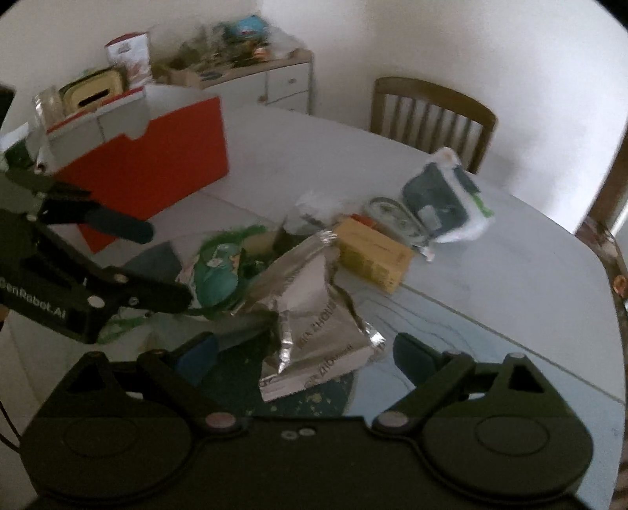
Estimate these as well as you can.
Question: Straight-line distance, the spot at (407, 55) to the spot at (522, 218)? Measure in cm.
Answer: 84.5

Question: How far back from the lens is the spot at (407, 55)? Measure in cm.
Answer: 80.9

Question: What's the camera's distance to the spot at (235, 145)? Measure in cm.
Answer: 41.9

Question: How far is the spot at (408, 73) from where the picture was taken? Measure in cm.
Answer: 85.6

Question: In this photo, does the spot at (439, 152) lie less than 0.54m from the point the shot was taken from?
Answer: Yes.

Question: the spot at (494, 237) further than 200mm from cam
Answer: Yes.

